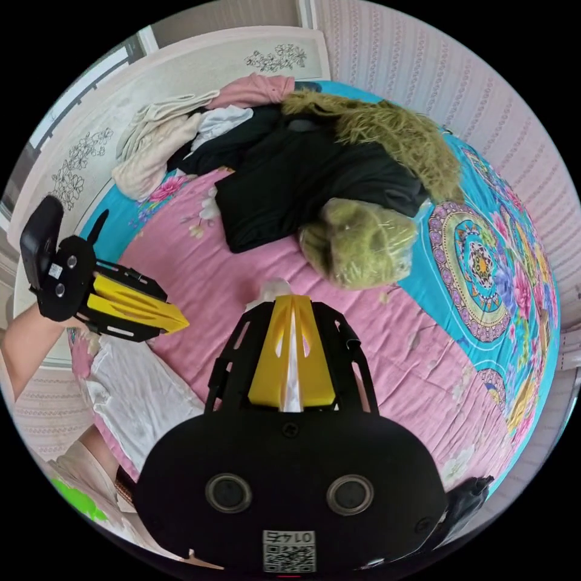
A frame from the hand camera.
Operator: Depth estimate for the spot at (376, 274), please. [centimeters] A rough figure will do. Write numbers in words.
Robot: Sixteen centimetres.
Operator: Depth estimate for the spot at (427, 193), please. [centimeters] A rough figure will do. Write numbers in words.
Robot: Nineteen centimetres.
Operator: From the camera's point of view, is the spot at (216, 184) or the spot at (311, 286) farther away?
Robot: The spot at (216, 184).
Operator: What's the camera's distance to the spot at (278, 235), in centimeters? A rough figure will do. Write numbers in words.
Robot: Twenty-four centimetres.
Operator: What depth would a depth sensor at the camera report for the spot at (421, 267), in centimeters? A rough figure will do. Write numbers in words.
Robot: Twenty-two centimetres.
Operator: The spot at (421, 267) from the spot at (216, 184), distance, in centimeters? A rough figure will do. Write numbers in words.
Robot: Forty-two centimetres.
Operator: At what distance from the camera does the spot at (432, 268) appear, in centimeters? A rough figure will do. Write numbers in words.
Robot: Twenty-two centimetres.
